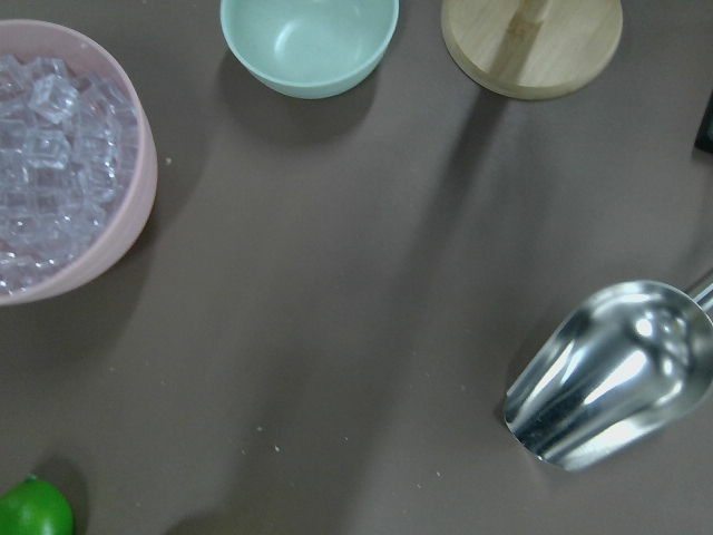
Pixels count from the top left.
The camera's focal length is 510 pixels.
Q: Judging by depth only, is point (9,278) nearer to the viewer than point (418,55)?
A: yep
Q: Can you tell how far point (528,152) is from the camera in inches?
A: roughly 16 inches
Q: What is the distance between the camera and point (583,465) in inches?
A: roughly 14 inches
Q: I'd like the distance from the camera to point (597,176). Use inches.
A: roughly 16 inches
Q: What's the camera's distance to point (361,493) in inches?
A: roughly 15 inches
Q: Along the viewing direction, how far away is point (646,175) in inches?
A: roughly 16 inches
